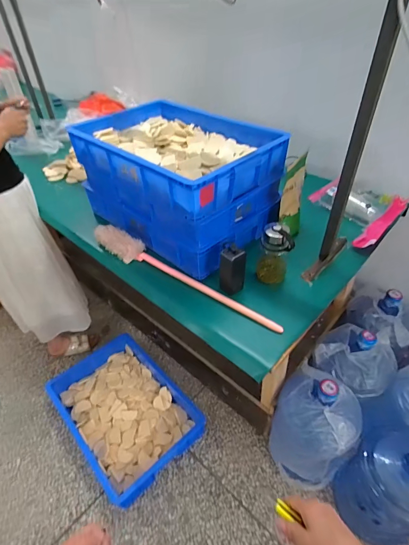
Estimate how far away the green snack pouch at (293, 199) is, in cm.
97.6
